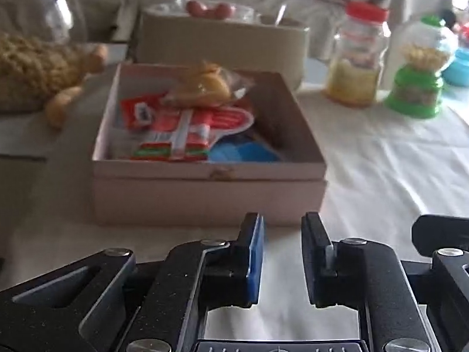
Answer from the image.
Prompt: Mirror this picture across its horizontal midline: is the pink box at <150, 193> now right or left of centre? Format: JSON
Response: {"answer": "left"}

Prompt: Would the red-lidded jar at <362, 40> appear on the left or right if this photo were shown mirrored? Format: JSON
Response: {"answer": "left"}

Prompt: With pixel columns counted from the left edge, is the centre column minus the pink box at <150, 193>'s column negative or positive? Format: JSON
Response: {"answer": "positive"}

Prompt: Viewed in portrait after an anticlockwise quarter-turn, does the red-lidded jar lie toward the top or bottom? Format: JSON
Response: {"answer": "top"}

